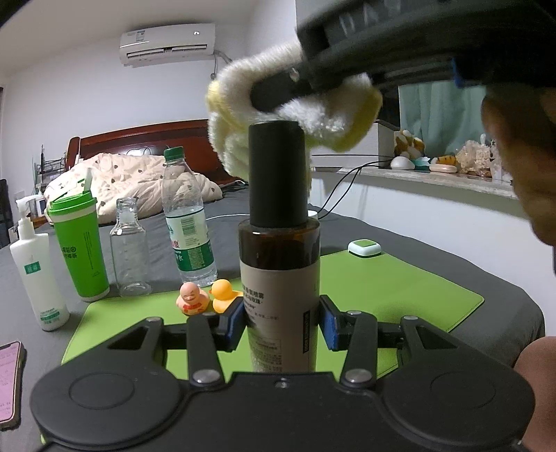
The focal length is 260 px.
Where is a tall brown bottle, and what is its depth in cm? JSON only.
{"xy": [278, 237], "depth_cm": 10.4}
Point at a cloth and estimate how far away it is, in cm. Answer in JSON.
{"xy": [118, 176], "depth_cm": 113.0}
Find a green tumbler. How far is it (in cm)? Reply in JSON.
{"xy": [74, 218], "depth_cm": 29.4}
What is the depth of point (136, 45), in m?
1.415
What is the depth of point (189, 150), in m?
1.914
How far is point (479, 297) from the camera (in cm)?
29.0
